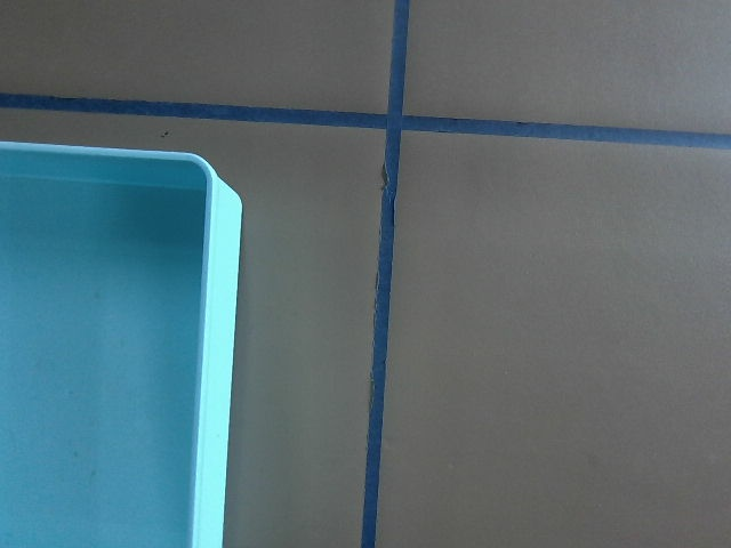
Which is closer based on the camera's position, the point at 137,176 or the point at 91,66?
the point at 137,176

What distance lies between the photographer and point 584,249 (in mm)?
377

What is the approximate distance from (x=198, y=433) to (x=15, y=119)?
26.3 centimetres

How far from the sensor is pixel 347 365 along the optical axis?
1.253ft

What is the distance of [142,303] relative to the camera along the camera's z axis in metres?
0.376

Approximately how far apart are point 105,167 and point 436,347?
9.70 inches

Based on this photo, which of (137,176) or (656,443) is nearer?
(137,176)

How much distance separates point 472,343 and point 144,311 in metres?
0.235

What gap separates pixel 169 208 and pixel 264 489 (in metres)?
0.214

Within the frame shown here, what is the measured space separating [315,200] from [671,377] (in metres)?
0.287

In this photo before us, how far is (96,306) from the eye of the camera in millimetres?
376

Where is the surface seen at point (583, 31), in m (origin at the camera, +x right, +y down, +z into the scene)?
(0.151, -0.169, 0.369)

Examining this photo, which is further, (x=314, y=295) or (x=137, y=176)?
(x=314, y=295)

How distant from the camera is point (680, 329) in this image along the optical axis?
0.380 m

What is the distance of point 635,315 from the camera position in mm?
380

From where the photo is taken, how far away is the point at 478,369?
0.382 m

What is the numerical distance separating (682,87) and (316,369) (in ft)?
1.074

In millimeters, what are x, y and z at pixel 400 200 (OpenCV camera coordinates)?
(24, -51, 375)

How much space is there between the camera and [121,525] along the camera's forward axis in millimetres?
383

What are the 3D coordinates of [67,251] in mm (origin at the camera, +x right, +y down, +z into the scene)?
(-212, -15, 374)

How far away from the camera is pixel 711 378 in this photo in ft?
1.254
